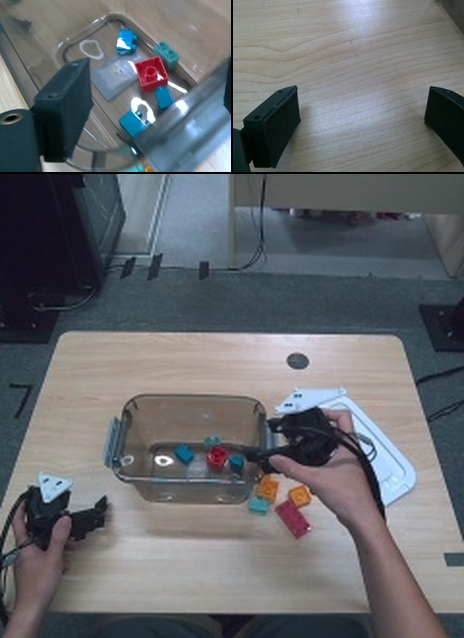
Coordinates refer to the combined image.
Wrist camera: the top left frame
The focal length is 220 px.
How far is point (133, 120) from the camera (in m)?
0.233
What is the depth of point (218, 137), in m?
0.129
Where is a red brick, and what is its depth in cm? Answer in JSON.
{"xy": [152, 74], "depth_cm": 26.4}
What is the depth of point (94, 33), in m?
0.326
